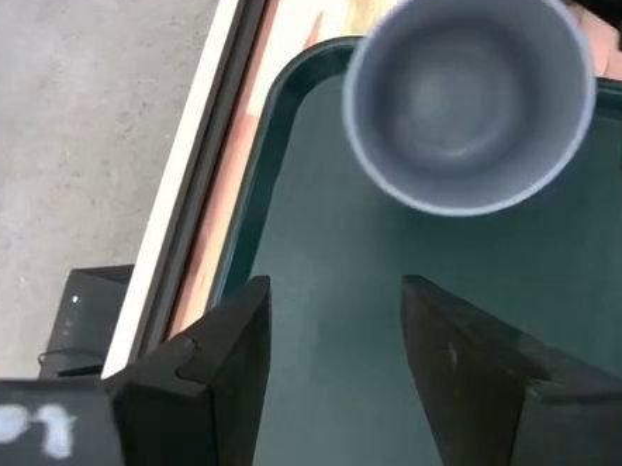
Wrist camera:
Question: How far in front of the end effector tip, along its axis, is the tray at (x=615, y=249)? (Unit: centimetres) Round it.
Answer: 19cm

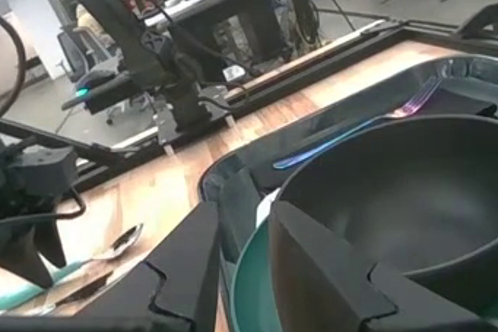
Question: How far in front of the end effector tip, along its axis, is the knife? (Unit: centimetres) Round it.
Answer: 30cm

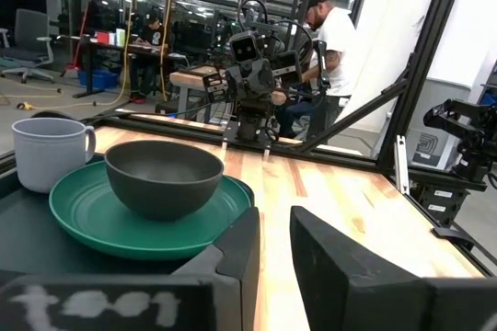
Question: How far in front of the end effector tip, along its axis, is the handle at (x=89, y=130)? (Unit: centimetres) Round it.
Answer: 34cm

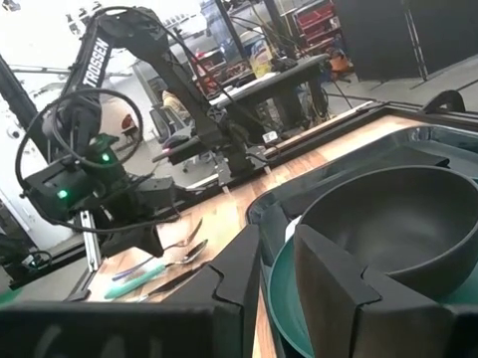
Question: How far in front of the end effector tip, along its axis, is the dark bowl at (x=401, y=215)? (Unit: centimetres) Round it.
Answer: 20cm

